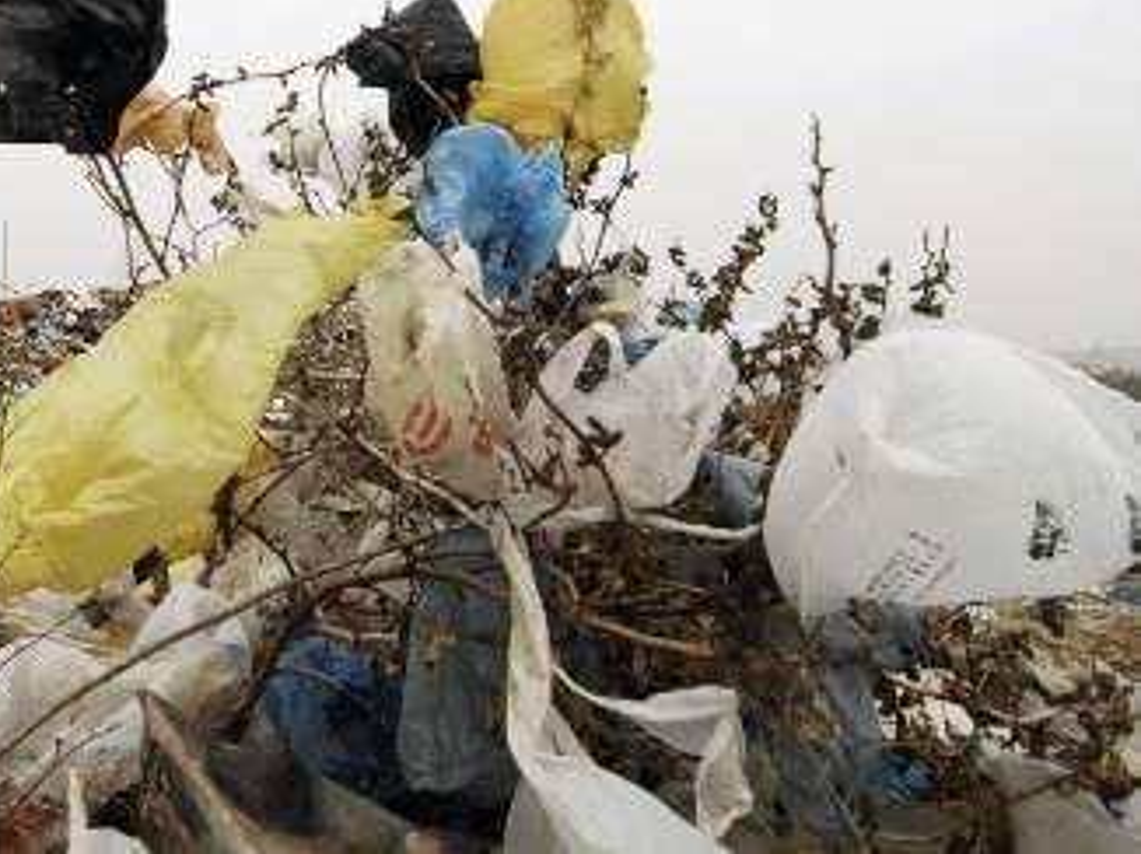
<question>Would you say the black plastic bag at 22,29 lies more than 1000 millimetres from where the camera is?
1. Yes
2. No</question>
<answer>1</answer>
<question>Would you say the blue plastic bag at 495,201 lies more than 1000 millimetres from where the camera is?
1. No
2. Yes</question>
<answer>2</answer>
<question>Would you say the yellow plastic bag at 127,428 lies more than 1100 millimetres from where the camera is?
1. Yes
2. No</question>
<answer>1</answer>
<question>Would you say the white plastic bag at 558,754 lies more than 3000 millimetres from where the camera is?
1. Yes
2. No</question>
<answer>2</answer>
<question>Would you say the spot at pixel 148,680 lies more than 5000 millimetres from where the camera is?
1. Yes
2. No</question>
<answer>2</answer>
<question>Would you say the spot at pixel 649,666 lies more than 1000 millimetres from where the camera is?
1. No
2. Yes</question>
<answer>2</answer>
